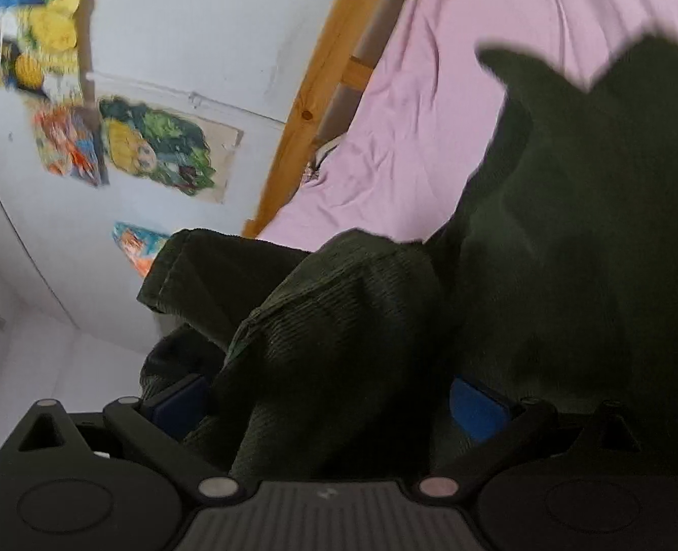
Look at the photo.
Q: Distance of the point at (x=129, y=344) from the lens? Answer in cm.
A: 201.6 cm
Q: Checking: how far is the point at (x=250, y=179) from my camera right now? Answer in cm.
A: 85.3 cm
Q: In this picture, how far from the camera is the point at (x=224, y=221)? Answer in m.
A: 1.006 m
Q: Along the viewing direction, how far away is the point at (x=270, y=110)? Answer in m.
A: 0.684 m
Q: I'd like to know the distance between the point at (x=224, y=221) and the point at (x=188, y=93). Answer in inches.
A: 16.3 in
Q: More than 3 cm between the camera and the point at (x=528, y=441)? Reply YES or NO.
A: YES
